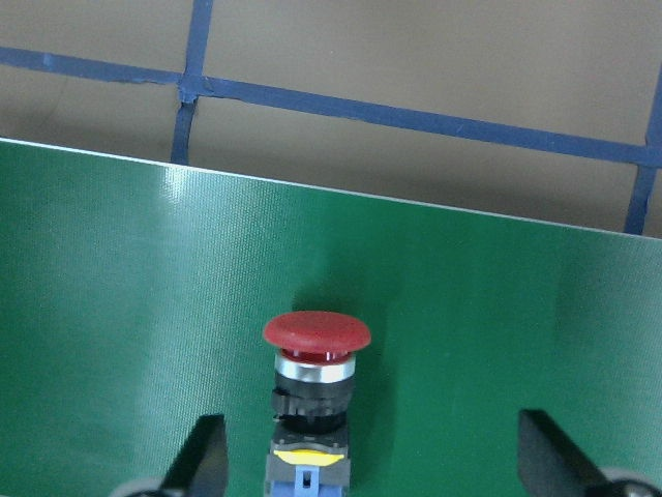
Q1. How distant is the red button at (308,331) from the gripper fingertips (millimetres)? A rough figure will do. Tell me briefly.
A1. About 38 mm straight-line.

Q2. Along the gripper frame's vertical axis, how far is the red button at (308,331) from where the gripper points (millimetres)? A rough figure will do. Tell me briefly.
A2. Move the gripper 26 mm up.

